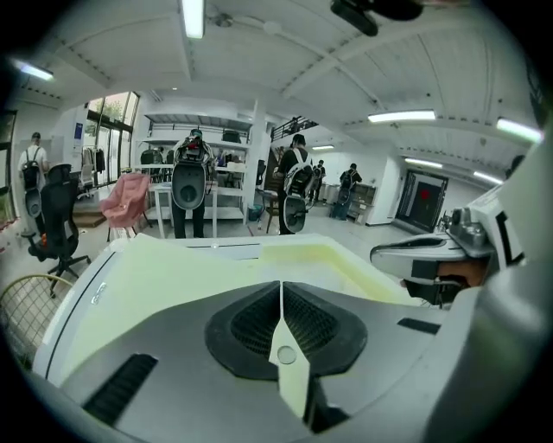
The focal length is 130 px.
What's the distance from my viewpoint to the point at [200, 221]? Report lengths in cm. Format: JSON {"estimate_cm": 141}
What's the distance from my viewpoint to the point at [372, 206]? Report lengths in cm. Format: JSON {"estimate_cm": 366}
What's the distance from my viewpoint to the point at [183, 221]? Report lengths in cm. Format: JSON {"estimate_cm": 123}
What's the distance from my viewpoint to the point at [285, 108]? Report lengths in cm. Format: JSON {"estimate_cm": 239}
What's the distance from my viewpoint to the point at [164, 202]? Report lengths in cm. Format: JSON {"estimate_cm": 235}
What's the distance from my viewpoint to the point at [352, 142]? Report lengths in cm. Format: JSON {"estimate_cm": 400}
